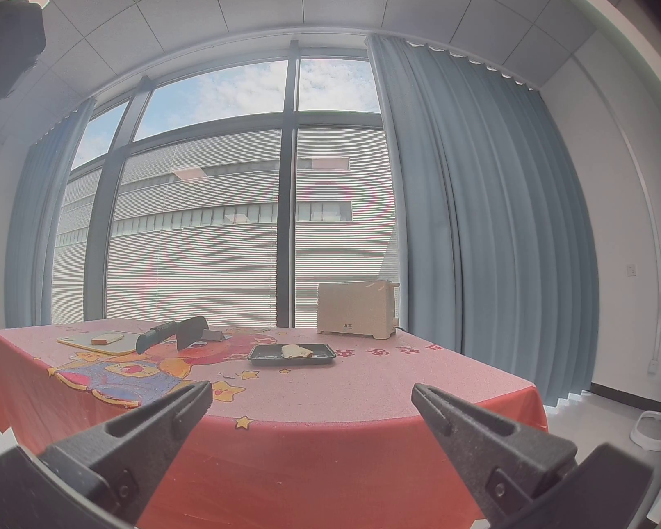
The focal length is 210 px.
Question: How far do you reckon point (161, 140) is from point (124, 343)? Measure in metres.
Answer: 1.58 metres

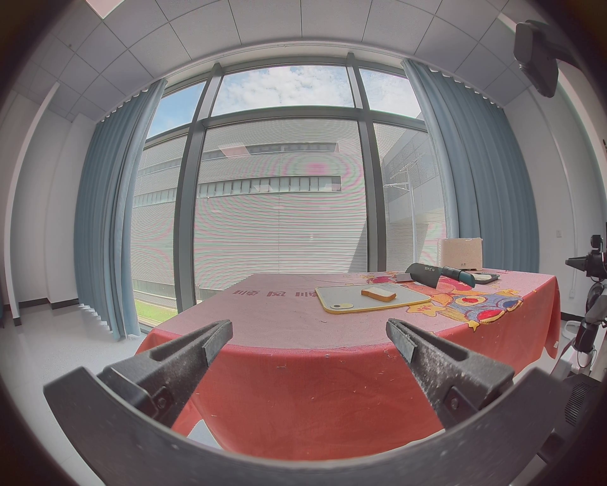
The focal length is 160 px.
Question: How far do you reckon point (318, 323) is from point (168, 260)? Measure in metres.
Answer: 1.50 metres

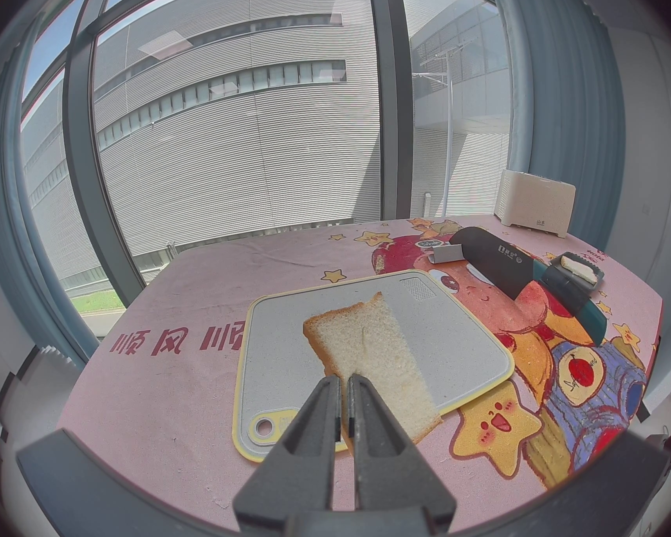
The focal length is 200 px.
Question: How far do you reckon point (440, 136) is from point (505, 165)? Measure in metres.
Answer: 0.43 metres

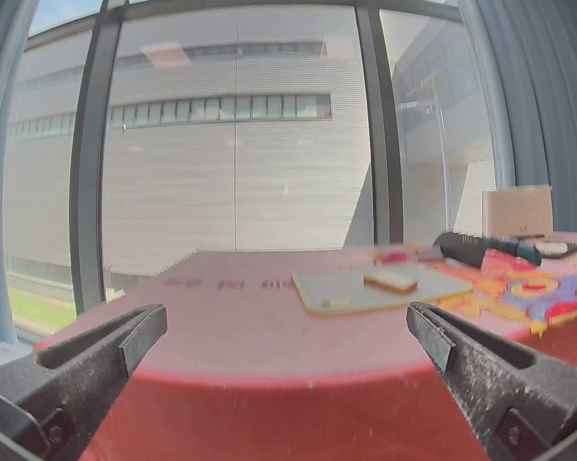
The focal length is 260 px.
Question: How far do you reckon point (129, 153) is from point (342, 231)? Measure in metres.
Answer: 1.10 metres

